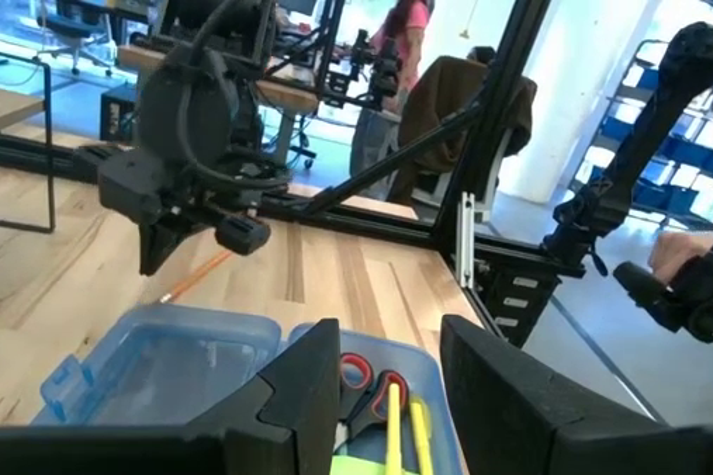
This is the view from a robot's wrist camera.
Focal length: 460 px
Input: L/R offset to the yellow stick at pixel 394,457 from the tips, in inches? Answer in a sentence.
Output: The side-to-side move that centers the gripper on the yellow stick at pixel 394,457 is 0.9 in to the right.
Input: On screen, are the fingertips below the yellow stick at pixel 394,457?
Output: No.
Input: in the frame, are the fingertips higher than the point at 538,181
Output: No.
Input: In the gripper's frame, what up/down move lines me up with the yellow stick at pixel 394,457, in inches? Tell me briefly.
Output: Go 7.8 in down.
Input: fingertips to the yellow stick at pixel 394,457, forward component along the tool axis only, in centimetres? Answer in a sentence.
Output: Projected onto the approach axis, the distance from the fingertips to the yellow stick at pixel 394,457 comes to 17.0 cm.
